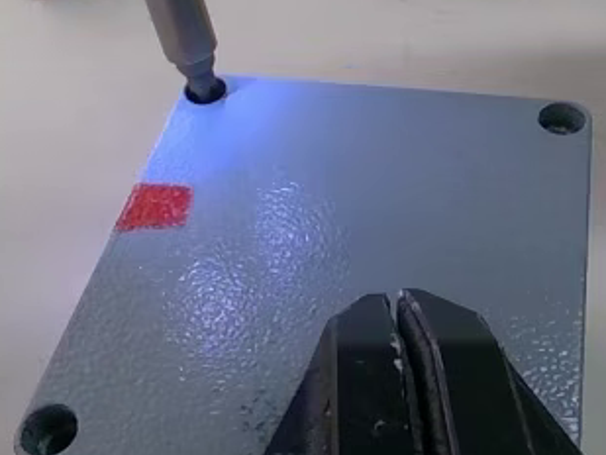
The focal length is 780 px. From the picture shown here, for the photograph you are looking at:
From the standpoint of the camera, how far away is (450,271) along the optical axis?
109mm

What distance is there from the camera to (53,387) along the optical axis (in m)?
0.10

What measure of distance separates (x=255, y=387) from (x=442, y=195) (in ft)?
0.14

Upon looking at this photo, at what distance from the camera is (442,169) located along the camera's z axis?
122 millimetres

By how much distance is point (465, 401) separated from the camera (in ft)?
0.23

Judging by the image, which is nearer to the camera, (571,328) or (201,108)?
(571,328)

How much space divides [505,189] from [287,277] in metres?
0.04

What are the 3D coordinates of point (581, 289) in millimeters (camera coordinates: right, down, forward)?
(38, 9, 105)

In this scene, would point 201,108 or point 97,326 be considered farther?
point 201,108

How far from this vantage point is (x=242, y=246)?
11.8cm

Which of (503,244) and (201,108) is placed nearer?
(503,244)

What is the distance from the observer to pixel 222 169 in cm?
12.9

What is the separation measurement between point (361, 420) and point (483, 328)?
0.02 meters

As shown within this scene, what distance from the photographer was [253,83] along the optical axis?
0.14 metres

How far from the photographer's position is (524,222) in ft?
0.37

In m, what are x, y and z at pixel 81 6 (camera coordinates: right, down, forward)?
(-0.073, -0.073, 0.260)

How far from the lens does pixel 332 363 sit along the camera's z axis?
0.08 m

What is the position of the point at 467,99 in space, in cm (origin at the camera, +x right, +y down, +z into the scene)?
(2.8, -2.2, 13.2)

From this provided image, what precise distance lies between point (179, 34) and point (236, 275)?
4.5 centimetres

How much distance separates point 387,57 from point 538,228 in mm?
126

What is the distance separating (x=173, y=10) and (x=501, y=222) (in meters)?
0.06
